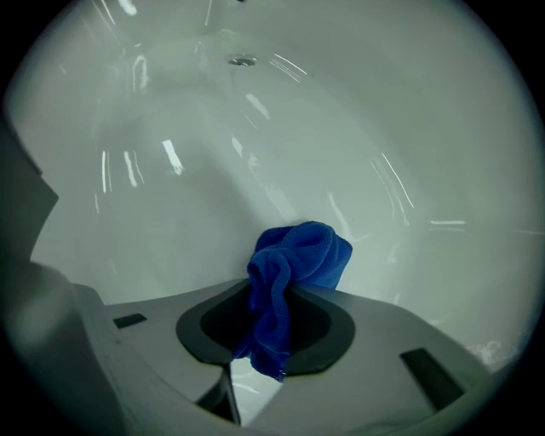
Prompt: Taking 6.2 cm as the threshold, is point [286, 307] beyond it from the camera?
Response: yes

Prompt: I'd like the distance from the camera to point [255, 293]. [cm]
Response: 9.2 cm

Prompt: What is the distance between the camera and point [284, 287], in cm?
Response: 8.9 cm

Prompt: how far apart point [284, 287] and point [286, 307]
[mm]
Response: 17 mm

